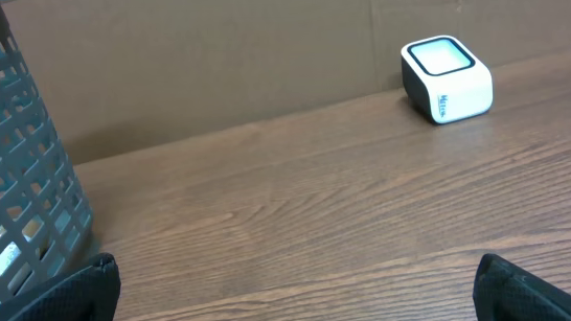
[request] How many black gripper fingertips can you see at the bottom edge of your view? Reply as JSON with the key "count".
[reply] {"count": 2}
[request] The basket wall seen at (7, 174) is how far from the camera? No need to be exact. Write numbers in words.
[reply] two hundred eighty-four millimetres
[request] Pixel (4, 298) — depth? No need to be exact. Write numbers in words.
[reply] two hundred fifty-nine millimetres
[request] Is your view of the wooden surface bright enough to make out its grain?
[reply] Yes, the lighting is bright enough for the wood grain to be seen clearly.
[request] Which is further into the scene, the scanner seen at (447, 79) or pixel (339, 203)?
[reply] the scanner seen at (447, 79)
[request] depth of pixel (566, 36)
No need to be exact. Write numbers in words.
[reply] five hundred eighty-two millimetres
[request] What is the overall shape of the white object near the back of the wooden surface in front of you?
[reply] A cube with rounded edges
